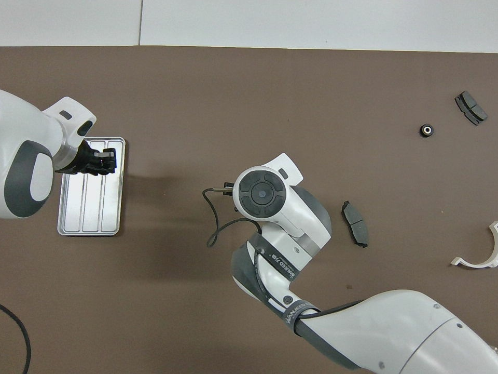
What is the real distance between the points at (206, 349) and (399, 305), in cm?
56.7
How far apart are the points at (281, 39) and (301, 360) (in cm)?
80.2
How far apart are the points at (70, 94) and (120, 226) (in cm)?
36.9
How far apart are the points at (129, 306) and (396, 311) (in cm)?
65.5
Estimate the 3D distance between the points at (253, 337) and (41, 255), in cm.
54.1
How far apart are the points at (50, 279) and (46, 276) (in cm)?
1.2
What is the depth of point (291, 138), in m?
0.897
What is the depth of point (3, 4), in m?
0.954
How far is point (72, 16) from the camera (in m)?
0.942
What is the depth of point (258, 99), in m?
0.912
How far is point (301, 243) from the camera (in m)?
0.549
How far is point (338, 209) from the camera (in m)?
0.872
